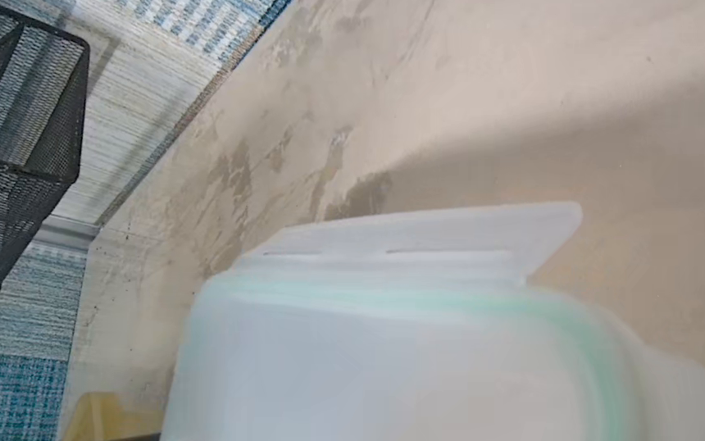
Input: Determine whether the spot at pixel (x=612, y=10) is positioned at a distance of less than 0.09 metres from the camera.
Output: No
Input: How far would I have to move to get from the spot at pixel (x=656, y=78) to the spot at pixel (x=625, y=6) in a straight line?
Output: 0.032 metres
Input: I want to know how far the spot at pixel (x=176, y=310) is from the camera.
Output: 0.489 metres
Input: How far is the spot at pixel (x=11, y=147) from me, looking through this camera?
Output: 0.670 metres
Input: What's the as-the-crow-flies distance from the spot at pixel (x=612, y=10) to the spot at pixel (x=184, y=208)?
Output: 0.418 metres
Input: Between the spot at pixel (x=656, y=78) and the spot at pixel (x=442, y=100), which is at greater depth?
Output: The spot at pixel (x=442, y=100)
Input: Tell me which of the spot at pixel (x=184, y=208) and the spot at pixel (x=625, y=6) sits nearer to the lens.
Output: The spot at pixel (x=625, y=6)
